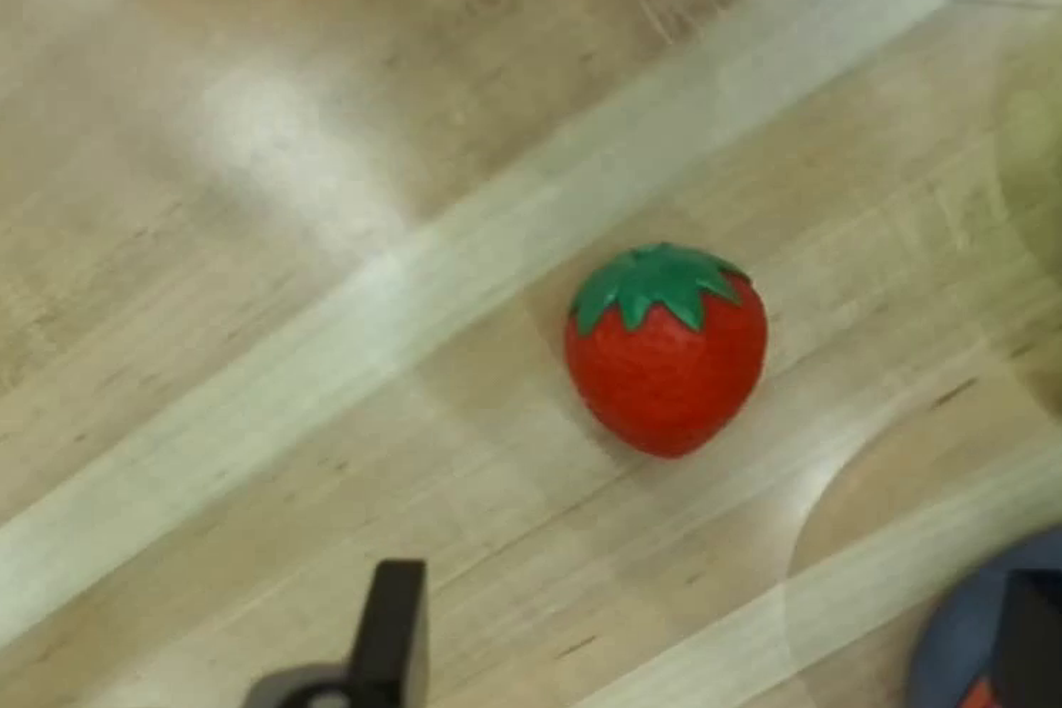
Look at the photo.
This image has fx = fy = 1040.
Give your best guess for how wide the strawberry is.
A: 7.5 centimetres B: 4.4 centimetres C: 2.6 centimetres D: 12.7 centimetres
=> B
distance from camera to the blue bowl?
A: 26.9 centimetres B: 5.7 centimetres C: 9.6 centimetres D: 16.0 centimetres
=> A
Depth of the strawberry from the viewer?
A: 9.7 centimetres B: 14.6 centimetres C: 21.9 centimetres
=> C
